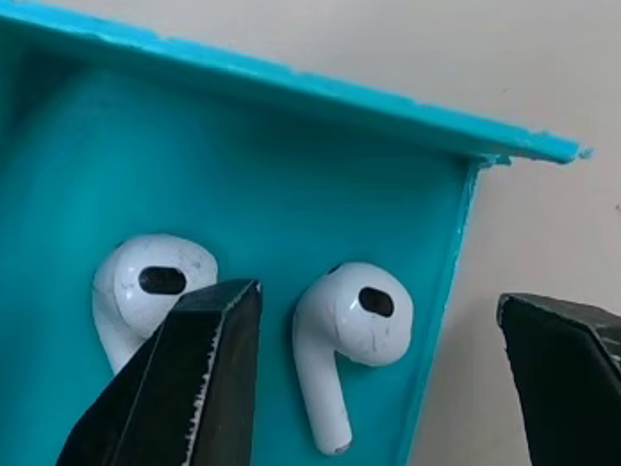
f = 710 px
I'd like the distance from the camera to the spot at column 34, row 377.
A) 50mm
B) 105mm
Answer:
B)
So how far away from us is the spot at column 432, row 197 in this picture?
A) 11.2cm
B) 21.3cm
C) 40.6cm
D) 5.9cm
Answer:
A)
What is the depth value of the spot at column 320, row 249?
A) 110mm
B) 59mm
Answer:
A)
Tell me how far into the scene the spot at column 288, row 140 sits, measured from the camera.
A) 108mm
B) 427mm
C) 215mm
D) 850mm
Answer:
A)
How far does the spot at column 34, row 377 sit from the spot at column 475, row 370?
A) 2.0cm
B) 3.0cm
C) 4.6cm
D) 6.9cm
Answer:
D)
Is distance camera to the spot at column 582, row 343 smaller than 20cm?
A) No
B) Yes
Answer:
B)
